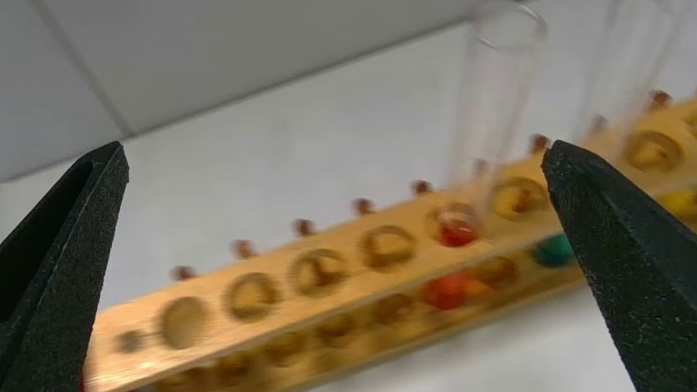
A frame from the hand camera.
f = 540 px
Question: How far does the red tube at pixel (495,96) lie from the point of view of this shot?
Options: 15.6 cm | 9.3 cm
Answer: 15.6 cm

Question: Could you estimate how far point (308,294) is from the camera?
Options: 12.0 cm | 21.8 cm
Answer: 21.8 cm

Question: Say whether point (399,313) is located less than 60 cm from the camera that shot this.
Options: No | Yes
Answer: Yes

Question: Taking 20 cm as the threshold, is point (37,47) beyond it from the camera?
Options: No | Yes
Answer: Yes

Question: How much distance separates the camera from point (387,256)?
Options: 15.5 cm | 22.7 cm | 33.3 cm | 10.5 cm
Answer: 22.7 cm

